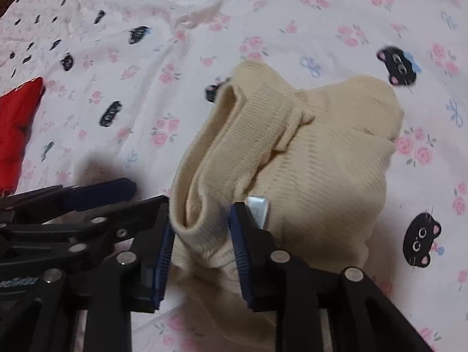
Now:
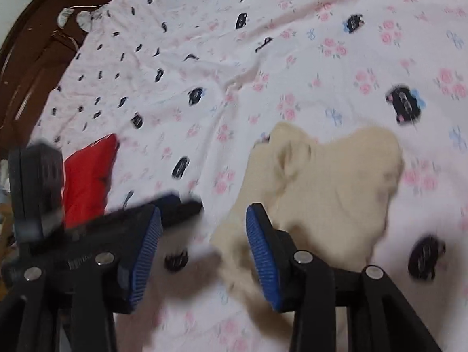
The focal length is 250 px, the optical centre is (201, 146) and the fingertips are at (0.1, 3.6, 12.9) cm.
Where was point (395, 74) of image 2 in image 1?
[386, 35]
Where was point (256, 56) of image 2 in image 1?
out of view
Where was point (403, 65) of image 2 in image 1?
[395, 29]
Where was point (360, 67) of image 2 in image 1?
[345, 21]
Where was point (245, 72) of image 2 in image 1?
[203, 9]
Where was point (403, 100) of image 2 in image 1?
[397, 61]
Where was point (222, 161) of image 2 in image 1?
[164, 106]
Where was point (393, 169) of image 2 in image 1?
[394, 125]
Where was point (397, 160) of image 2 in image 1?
[398, 116]
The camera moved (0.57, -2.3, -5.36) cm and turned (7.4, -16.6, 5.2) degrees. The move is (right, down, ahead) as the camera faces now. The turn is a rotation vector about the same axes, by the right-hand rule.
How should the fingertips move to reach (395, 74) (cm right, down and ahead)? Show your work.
Match in image 1: (386, 35)
Lens distortion: noticeable, but triangulation still works here
With the camera's turn undone = (386, 35) rotated by (-7.4, 16.6, -5.2) degrees = (500, 21)
Parallax in x = 500 - 395 = 105 px
Pixels from centre = 500 - 201 = 299 px
Depth = (focal length × move right - pixels from centre × move ahead) / parallax = (250 × 0.57 - 299 × (-5.36)) / 105 = (142.5 - (-1602.64)) / 105 = 1745.14 / 105 = 16.6 cm
Right of the camera ≈ 17.3 cm
Down from the camera ≈ -6.4 cm
Offset = (right, down, depth) - fingertips = (17.3, -6.4, 16.6) - (0.1, 3.6, 12.9) = (17.2, -10.0, 3.7) cm
Between the fingers? no
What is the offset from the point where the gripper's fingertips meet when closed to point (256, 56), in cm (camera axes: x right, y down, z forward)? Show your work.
Match in image 1: out of view, so can't triangulate
Depth by eye ≈ 29.6 cm
Right of the camera ≈ 6.9 cm
Down from the camera ≈ -11.4 cm
Offset = (right, down, depth) - fingertips = (6.9, -11.4, 29.6) - (0.1, 3.6, 12.9) = (6.8, -15.0, 16.7) cm
Between the fingers? no
